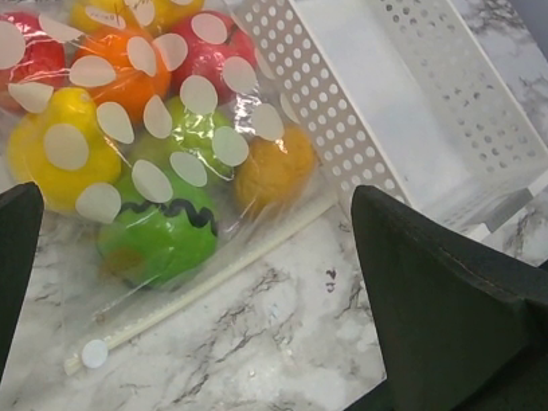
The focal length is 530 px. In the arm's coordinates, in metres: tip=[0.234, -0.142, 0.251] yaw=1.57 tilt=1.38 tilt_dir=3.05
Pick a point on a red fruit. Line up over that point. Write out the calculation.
Red fruit: pixel (34, 57)
Spot straight below the gripper: (52, 317)
Error right in the image ~ -0.045 m
Error up in the image ~ 0.140 m
Image right, in the arm's axes = (cos(yaw), sin(yaw)) = (cos(1.57), sin(1.57)) = (0.001, 1.000)
Image up, in the arm's axes = (-sin(yaw), cos(yaw)) = (-1.000, 0.001)
Move = error right * image right + error up * image up = -0.045 * (0.001, 1.000) + 0.140 * (-1.000, 0.001) = (-0.140, -0.045) m
Target = tip + move = (0.234, -0.142) + (-0.140, -0.045) = (0.094, -0.187) m
Length of the move = sqrt((-0.140)**2 + (-0.045)**2) = 0.147 m
Already lined up (within 0.02 m)? 0.147 >= 0.02, so no
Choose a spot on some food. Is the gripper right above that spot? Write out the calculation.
Food: pixel (153, 243)
Spot straight below the gripper: (52, 317)
Error right in the image ~ 0.041 m
Error up in the image ~ 0.034 m
Image right, in the arm's axes = (cos(yaw), sin(yaw)) = (cos(1.57), sin(1.57)) = (0.001, 1.000)
Image up, in the arm's axes = (-sin(yaw), cos(yaw)) = (-1.000, 0.001)
Move = error right * image right + error up * image up = 0.041 * (0.001, 1.000) + 0.034 * (-1.000, 0.001) = (-0.034, 0.041) m
Target = tip + move = (0.234, -0.142) + (-0.034, 0.041) = (0.200, -0.101) m
Length of the move = sqrt((-0.034)**2 + 0.041**2) = 0.053 m
Lined up (within 0.02 m)? 0.053 >= 0.02, so no
